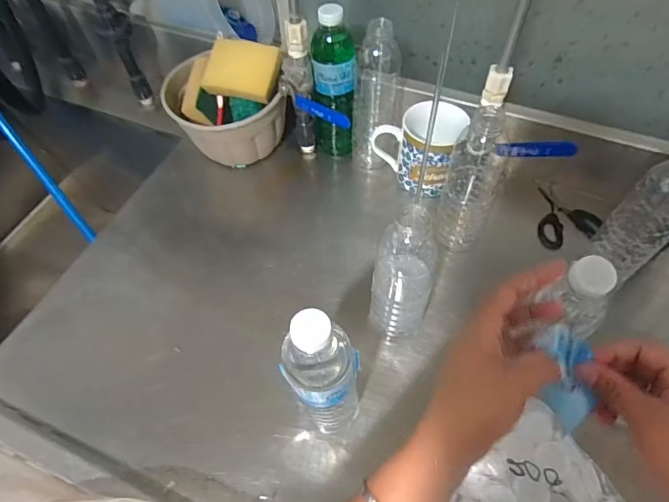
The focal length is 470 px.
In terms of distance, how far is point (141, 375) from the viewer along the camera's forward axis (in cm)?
55.4

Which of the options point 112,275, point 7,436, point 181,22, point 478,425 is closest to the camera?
point 478,425

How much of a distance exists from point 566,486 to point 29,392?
0.574 metres

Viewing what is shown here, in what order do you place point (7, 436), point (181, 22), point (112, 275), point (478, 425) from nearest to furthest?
point (478, 425) → point (7, 436) → point (112, 275) → point (181, 22)

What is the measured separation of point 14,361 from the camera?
0.534m

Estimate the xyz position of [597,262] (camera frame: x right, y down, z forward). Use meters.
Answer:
(0.199, 0.009, 0.353)

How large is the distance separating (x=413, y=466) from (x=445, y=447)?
0.023 metres

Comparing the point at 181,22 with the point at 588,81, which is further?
the point at 181,22

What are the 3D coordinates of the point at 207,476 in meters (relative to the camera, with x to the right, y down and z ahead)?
(-0.133, 0.236, 0.478)

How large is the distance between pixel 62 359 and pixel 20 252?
0.655 m

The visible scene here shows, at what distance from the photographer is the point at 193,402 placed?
547 millimetres

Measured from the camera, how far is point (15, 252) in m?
1.042

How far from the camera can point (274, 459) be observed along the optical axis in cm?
48.4

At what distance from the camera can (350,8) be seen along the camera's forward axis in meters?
0.711

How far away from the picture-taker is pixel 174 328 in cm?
58.5

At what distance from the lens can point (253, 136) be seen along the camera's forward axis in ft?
2.187

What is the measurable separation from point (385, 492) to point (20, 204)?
1.158 metres

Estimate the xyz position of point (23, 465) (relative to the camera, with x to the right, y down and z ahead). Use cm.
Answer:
(-34.7, 23.9, 51.0)

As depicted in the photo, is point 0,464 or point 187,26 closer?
point 0,464

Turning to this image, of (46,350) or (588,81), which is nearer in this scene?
(46,350)

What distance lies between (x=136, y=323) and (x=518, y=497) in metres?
0.471

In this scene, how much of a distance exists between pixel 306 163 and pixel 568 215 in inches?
15.65

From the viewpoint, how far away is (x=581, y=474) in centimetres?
44.3
